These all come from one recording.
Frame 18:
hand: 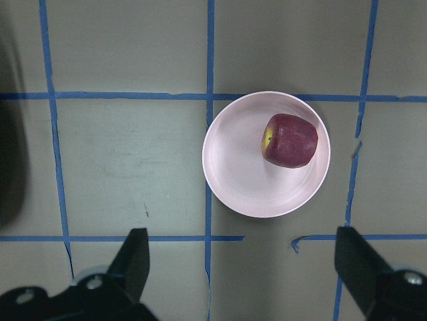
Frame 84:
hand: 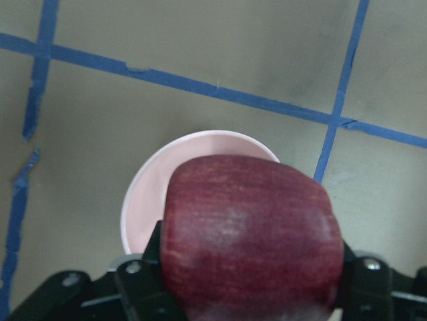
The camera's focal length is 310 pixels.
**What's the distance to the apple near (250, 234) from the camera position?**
4.3 inches

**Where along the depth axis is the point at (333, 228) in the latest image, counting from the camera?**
4.7 inches

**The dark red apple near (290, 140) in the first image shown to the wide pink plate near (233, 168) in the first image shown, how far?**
4.6 inches

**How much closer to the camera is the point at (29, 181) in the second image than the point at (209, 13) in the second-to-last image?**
8.8 inches

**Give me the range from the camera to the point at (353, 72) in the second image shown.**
11.2 inches

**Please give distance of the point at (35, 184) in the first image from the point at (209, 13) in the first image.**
15.0 inches

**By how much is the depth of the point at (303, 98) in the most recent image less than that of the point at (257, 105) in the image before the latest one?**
7.8 inches

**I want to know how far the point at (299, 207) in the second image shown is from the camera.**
4.7 inches

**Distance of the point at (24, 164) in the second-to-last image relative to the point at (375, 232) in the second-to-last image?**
23.5 inches

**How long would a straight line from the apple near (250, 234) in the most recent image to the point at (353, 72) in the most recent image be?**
9.2 inches

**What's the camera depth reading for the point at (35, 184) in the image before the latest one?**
19.8 inches

